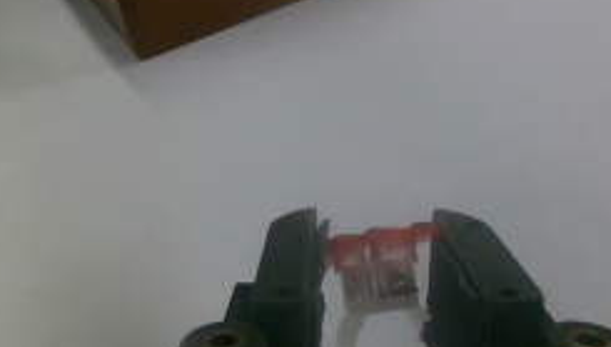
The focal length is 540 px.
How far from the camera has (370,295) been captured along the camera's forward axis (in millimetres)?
85

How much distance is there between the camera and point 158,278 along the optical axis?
0.17m

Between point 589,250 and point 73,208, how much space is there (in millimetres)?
176

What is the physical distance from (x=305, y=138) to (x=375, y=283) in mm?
132

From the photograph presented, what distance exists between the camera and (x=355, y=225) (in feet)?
0.60

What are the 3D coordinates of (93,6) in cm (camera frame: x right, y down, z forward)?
(-10.8, -8.5, 29.0)

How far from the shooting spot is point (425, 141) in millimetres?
208

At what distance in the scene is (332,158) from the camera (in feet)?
0.67

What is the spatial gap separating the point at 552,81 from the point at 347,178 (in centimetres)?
10.2

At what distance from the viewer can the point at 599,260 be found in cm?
16.6

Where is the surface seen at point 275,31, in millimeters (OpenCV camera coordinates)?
(-14, -67, 266)

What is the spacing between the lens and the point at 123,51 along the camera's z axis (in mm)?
262

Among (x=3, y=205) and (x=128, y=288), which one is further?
(x=3, y=205)

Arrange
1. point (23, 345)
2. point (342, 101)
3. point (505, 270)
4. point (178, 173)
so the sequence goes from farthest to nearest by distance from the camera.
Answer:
point (342, 101)
point (178, 173)
point (23, 345)
point (505, 270)

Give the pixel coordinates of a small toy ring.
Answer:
(375, 323)

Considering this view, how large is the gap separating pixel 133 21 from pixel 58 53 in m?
0.05

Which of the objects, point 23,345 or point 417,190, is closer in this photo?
point 23,345

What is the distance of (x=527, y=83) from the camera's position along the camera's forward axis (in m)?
0.23
